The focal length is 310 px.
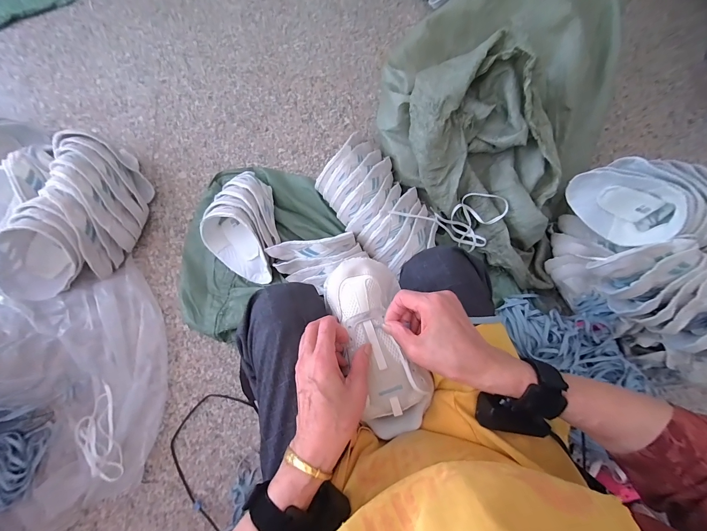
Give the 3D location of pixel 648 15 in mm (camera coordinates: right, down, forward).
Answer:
(1032, -875, 1068)

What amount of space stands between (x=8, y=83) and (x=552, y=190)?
163.2cm

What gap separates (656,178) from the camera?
2.202 ft

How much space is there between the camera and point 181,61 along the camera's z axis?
3.281 ft

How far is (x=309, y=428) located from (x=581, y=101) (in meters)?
0.993

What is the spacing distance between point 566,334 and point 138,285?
103.1 cm

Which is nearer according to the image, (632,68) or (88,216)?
(88,216)

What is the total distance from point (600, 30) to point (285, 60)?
2.989 feet

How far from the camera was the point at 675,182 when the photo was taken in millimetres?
662

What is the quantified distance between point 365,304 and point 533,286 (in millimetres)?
617

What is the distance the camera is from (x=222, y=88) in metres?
0.980

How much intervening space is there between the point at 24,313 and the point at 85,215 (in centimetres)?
28.3

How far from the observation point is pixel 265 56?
3.332 feet

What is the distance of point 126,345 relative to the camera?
0.759m

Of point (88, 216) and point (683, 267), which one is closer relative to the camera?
point (683, 267)

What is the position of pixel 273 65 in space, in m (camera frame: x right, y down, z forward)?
(-0.262, -0.660, 1.006)

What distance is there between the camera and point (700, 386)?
2.826 feet

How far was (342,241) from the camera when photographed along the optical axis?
2.363ft

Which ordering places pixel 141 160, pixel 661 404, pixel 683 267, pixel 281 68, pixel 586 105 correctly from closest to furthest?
pixel 661 404, pixel 683 267, pixel 586 105, pixel 141 160, pixel 281 68

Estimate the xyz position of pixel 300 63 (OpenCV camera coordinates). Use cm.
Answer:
(-17.5, -67.2, 101.4)

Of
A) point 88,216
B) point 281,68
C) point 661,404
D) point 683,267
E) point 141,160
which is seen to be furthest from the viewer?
point 281,68

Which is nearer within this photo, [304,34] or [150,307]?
[150,307]

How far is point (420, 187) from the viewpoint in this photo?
805mm
